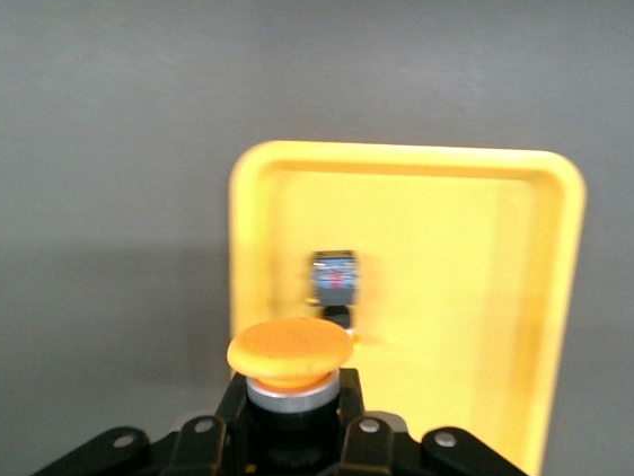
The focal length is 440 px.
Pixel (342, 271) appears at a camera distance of three hundred thirty-nine millimetres.
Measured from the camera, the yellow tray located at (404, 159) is three hundred twenty-one millimetres away.
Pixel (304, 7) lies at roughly three hundred thirty-two millimetres from the camera.
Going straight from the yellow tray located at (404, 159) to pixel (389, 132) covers thirty-nine millimetres.
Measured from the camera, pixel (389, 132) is three hundred forty-nine millimetres away.
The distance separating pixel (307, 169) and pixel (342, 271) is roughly eighty-five millimetres.
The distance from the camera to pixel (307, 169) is three hundred fifty millimetres.
